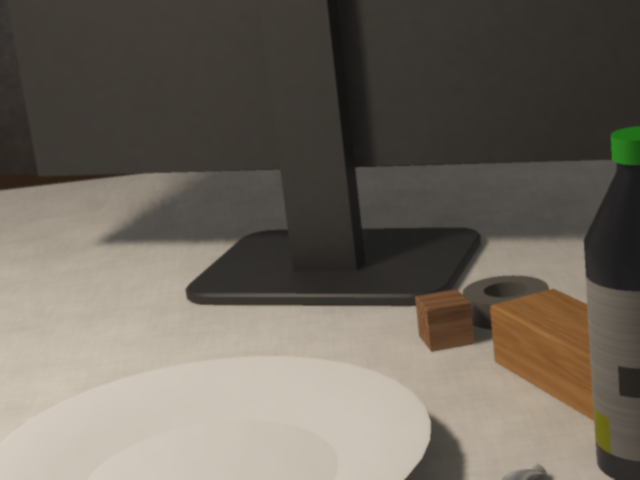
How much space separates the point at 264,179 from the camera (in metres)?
1.464

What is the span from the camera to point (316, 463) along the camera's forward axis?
797mm

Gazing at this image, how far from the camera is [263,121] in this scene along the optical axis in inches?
44.01

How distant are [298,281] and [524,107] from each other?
0.739 ft

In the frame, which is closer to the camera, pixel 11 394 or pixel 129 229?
pixel 11 394

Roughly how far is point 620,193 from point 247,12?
46.8 centimetres

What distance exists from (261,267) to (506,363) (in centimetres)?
30.0

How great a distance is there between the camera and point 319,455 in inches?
31.76

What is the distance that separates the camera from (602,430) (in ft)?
2.447

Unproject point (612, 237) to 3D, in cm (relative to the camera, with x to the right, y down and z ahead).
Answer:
(15.1, -0.1, 70.6)

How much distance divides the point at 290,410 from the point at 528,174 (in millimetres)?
575

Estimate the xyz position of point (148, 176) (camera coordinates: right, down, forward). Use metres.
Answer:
(-0.193, -0.071, 1.537)

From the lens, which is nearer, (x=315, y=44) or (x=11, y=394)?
(x=11, y=394)

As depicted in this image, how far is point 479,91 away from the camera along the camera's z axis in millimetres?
1054

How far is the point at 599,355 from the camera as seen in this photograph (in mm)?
732

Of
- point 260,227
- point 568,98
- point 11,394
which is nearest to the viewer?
point 11,394

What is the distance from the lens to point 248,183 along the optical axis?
145.6cm

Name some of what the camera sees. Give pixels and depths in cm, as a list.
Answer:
- cube (444, 320): 94.5 cm
